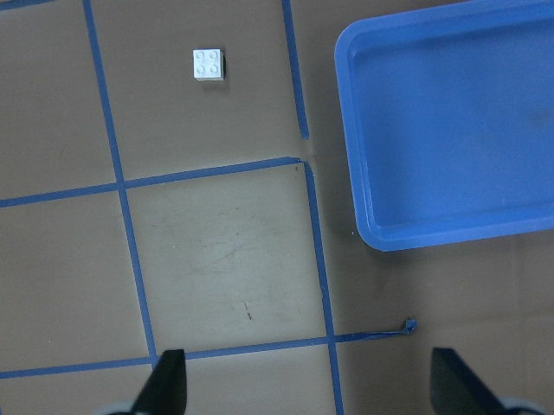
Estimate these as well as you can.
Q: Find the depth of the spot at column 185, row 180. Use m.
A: 0.513
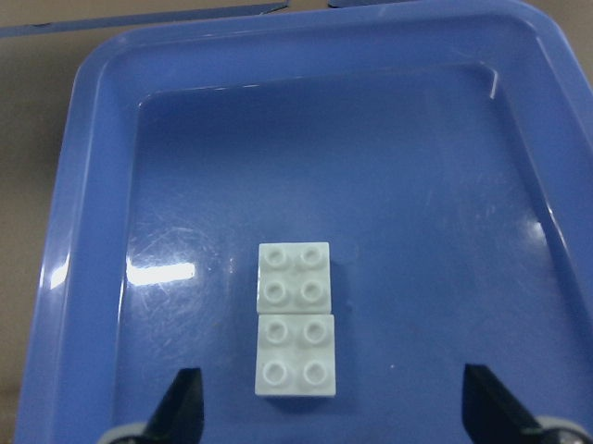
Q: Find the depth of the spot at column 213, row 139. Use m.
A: 0.247
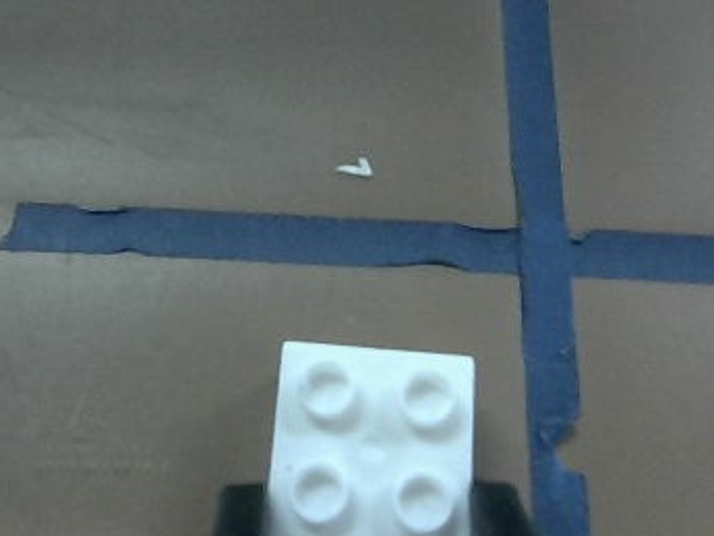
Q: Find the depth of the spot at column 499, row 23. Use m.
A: 0.206
